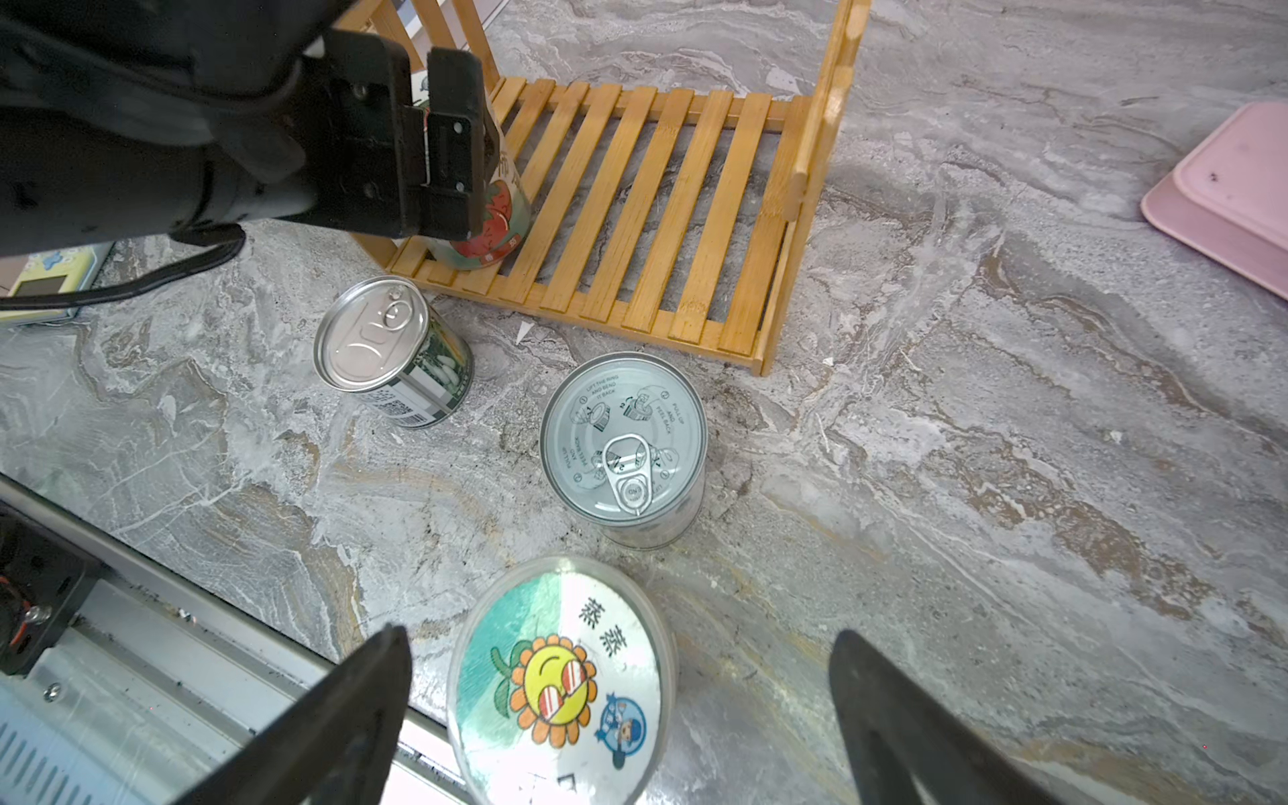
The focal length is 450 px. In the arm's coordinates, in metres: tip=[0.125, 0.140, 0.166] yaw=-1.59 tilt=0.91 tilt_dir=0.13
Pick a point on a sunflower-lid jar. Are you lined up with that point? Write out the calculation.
Sunflower-lid jar: pixel (558, 685)
Spot straight below the gripper: (660, 640)
Gap right in the image ≈ -0.037 m
Gap up in the image ≈ -0.014 m
Image right, in the arm's axes = (cos(yaw), sin(yaw)) = (cos(-1.59), sin(-1.59)) = (-0.019, -1.000)
Image up, in the arm's axes = (-sin(yaw), cos(yaw)) = (1.000, -0.019)
Move = gap right × image right + gap up × image up = -0.037 × (-0.019, -1.000) + (-0.014) × (1.000, -0.019) = (-0.013, 0.037) m
Goal = tip + move = (0.125, 0.140) + (-0.013, 0.037) = (0.112, 0.177) m
Length of the move = √((-0.013)² + 0.037²) = 0.039 m
Lined up (within 0.02 m)? 0.039 ≥ 0.02, so no
